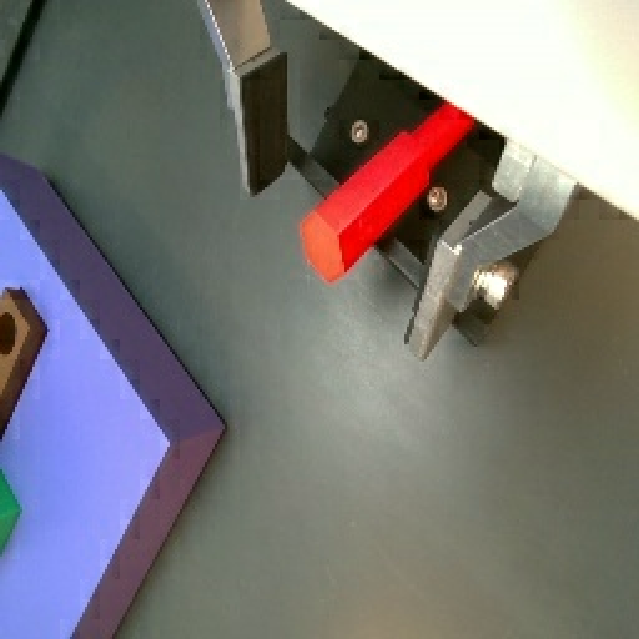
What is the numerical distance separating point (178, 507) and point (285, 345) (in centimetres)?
10.4

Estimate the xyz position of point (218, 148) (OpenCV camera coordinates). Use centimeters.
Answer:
(-6.1, -8.6, 25.6)

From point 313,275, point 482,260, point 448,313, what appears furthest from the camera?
point 313,275

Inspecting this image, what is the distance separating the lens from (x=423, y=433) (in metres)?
0.203

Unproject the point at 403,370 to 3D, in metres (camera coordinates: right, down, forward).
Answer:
(0.048, 0.019, 0.208)

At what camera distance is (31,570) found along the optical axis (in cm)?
22.6

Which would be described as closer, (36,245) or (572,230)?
(572,230)

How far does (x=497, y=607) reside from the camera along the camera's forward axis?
0.187 metres

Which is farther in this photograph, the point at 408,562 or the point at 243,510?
the point at 243,510

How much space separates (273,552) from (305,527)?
0.025 m

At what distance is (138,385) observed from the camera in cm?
20.9

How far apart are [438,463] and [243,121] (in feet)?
0.501

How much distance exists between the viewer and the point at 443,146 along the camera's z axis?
17.2cm

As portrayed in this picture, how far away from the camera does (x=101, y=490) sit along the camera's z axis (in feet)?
0.688

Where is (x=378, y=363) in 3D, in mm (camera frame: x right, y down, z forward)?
(36, 17, 213)

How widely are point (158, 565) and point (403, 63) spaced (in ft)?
0.889

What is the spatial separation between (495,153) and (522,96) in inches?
5.32

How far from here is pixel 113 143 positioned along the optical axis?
29.1 centimetres

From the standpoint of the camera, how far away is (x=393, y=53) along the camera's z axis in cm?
8.0

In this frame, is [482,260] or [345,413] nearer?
[482,260]

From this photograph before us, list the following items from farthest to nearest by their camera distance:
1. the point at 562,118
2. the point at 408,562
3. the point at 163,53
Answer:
1. the point at 163,53
2. the point at 408,562
3. the point at 562,118

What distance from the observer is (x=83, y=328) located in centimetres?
21.9

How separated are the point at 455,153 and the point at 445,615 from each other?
17.5 cm
